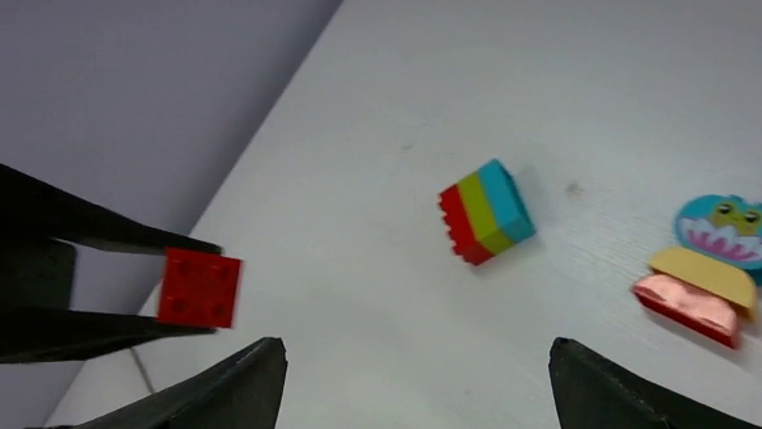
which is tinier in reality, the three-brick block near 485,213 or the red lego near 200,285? The red lego.
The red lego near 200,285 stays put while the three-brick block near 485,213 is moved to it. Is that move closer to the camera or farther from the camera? Closer.
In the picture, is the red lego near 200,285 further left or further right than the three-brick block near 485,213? Left.
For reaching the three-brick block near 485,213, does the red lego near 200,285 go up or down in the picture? Up.
